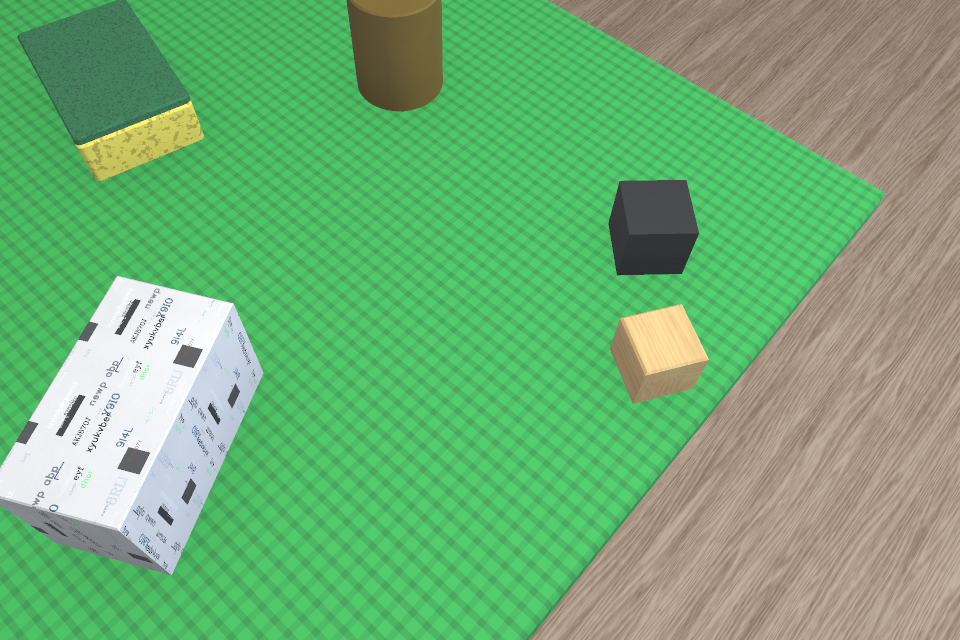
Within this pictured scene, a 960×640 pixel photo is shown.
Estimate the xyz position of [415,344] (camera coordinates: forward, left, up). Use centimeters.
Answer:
(45.8, 3.7, -1.4)

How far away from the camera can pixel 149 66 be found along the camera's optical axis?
20.32 inches

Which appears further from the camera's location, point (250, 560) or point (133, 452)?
point (250, 560)

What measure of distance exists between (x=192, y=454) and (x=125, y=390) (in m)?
0.04

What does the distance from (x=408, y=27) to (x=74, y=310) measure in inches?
10.39

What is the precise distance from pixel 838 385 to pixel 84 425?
4.060ft

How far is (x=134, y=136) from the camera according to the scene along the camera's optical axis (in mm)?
502

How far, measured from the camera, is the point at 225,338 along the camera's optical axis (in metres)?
0.38

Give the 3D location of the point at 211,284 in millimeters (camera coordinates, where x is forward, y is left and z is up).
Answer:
(476, 161, 21)

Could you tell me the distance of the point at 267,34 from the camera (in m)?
0.59

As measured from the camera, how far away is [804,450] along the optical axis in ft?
4.11

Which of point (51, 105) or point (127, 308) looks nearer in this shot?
point (127, 308)

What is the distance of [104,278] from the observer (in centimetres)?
47.6

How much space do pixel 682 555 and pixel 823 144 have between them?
0.92 m

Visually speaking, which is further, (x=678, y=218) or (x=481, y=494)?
(x=678, y=218)

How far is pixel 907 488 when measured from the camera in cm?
122.5

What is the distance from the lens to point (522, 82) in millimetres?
576
